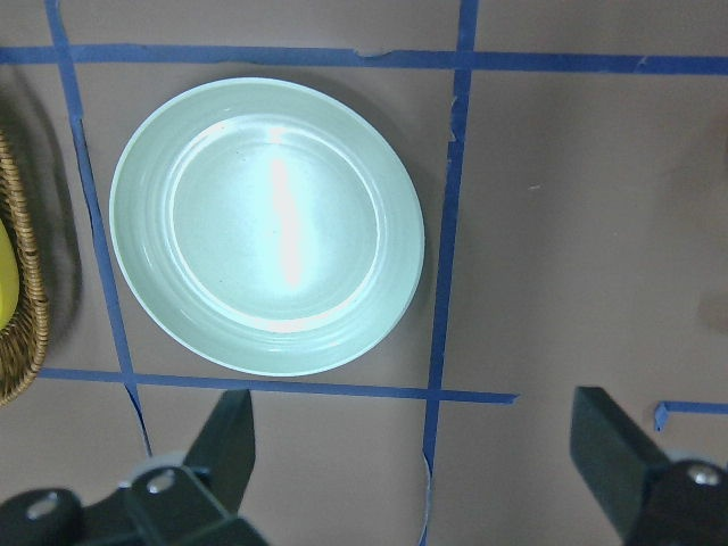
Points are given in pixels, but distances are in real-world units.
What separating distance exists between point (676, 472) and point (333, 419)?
0.338 m

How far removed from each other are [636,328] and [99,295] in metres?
0.381

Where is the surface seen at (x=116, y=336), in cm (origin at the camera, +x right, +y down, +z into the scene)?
(-19.2, 4.9, 39.9)

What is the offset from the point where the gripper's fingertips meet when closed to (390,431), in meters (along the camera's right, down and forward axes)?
(0.003, 0.088, 0.261)

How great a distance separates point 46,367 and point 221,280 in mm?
175

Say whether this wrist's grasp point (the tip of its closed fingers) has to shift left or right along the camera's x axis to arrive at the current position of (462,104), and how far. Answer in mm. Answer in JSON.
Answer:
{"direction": "right", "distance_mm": 41}

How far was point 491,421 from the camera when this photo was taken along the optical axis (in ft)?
1.345

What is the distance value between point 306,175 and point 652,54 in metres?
0.210

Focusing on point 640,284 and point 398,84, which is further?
point 640,284

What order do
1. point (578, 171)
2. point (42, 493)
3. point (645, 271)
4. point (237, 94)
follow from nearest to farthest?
point (42, 493) < point (237, 94) < point (578, 171) < point (645, 271)

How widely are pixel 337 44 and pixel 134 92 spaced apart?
12.7 cm

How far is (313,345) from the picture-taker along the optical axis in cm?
37.2

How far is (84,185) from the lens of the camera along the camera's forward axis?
0.350 m

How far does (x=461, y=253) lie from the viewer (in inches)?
13.90

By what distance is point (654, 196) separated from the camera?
1.079ft

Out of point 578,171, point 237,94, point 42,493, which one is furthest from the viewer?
point 578,171

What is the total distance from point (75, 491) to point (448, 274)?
15.31 inches

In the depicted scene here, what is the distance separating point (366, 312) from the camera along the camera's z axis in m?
0.360

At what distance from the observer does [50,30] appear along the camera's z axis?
0.311m

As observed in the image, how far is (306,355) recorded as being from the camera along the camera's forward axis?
372 mm

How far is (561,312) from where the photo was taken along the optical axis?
367 millimetres

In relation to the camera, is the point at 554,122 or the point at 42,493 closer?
the point at 42,493

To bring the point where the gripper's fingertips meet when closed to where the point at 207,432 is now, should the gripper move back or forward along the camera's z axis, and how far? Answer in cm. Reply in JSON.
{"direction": "back", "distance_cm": 4.0}

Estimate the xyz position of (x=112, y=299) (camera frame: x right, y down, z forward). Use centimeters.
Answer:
(-18.9, 2.1, 38.6)

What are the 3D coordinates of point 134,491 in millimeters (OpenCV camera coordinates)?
(-43, 40, 96)

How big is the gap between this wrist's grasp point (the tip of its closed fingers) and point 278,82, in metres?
0.205

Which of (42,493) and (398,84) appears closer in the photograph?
(42,493)
